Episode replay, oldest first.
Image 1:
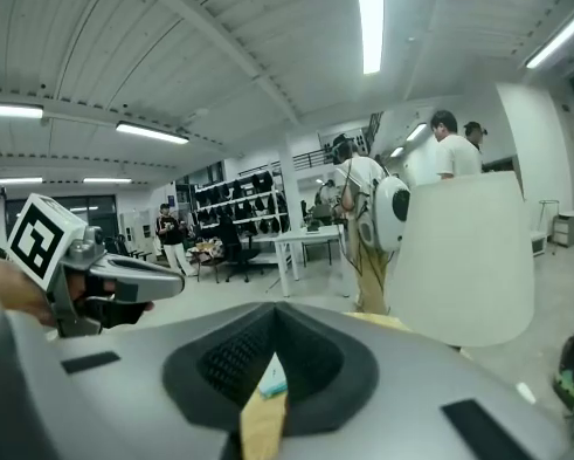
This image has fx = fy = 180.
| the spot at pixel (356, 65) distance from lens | 181 cm |
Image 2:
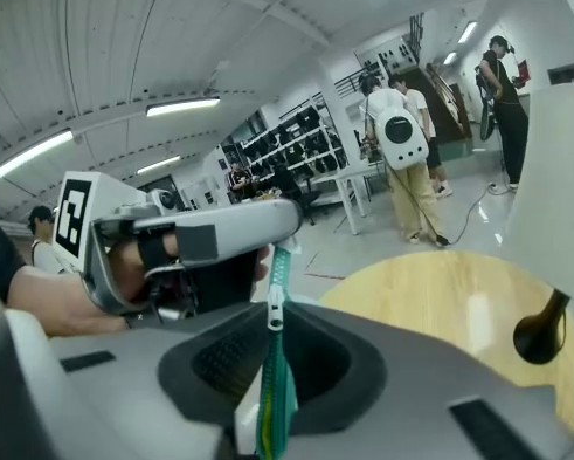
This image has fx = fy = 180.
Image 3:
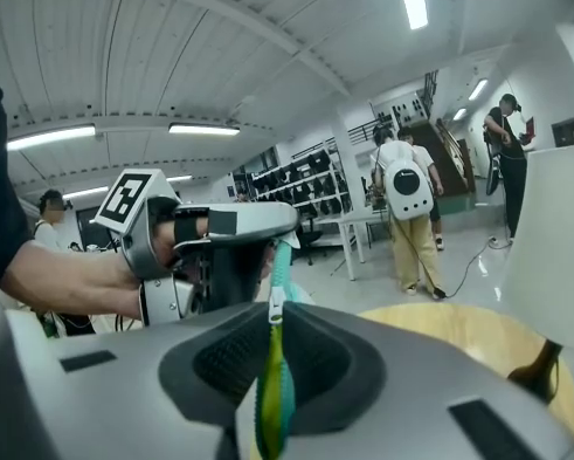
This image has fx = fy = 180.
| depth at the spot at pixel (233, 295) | 17 cm |
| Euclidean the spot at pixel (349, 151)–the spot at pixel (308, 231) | 170 cm |
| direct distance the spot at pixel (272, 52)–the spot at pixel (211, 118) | 166 cm |
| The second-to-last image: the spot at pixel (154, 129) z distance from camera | 267 cm |
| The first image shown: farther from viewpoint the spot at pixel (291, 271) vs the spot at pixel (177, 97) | the spot at pixel (291, 271) |
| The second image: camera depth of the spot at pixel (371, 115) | 116 cm |
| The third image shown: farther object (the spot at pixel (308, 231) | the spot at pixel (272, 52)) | the spot at pixel (308, 231) |
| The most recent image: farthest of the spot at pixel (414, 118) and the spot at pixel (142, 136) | the spot at pixel (414, 118) |
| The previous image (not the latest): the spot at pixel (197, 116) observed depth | 312 cm |
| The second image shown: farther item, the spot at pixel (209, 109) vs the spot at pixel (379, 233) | the spot at pixel (209, 109) |
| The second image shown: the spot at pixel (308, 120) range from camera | 254 cm |
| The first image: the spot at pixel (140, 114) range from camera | 186 cm |
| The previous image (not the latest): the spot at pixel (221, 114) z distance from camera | 357 cm |
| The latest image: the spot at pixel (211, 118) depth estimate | 264 cm |
